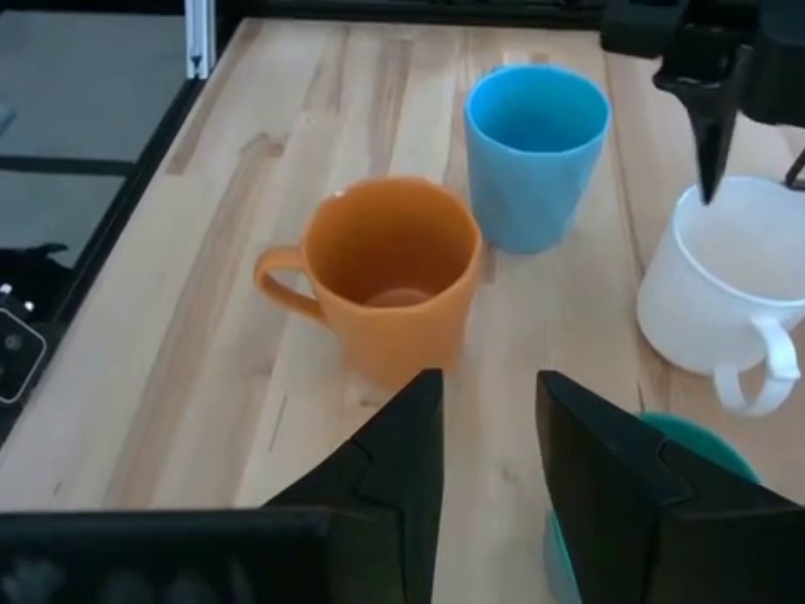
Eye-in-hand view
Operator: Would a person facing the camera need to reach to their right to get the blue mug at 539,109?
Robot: No.
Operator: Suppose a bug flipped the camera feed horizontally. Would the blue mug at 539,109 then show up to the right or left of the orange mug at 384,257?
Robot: Left.
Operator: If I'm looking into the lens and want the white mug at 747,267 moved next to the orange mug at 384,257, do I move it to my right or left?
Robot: Right.
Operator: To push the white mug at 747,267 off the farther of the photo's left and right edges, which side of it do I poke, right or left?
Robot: Right.
